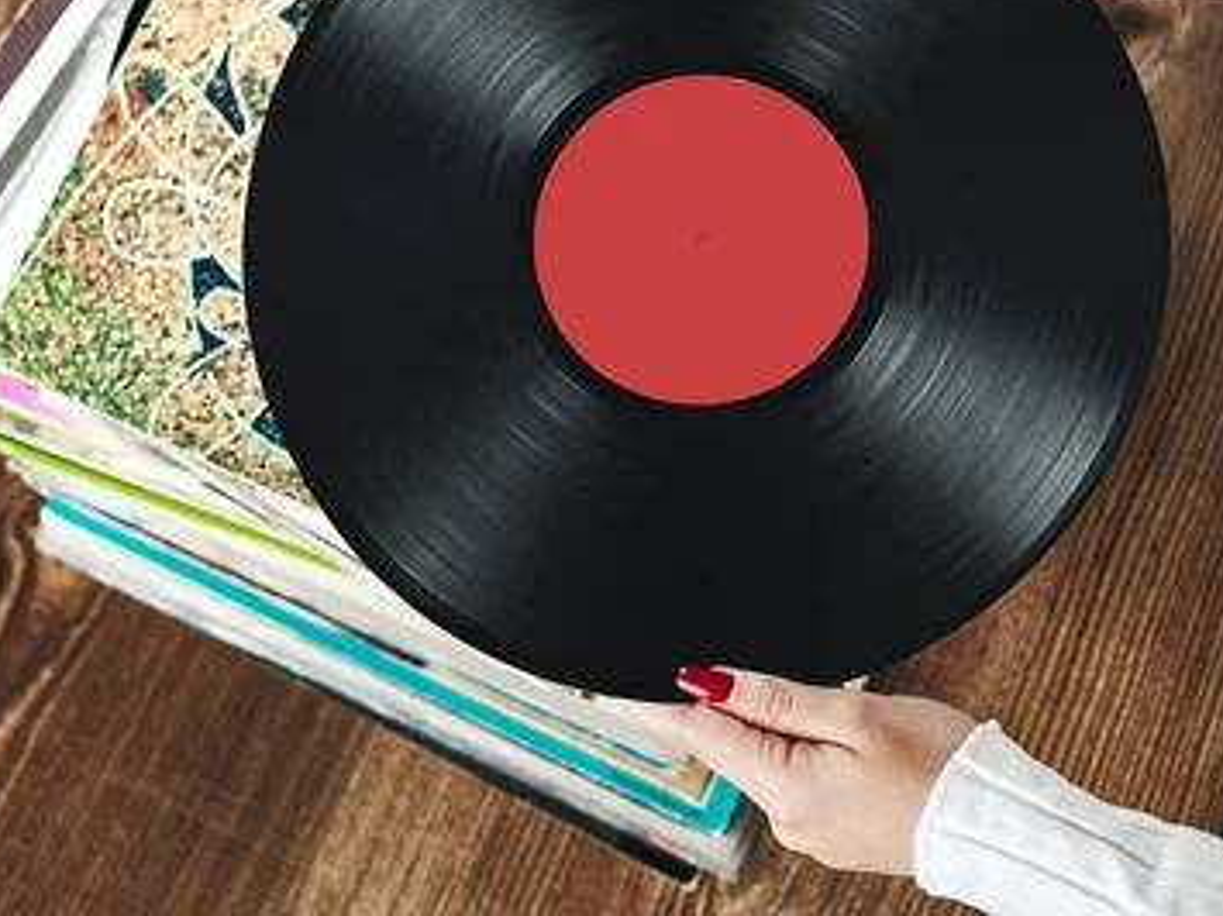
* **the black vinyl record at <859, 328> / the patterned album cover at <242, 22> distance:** 263 mm
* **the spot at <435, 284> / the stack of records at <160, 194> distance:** 145 mm
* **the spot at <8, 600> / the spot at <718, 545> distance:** 352 mm
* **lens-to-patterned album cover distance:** 892 mm
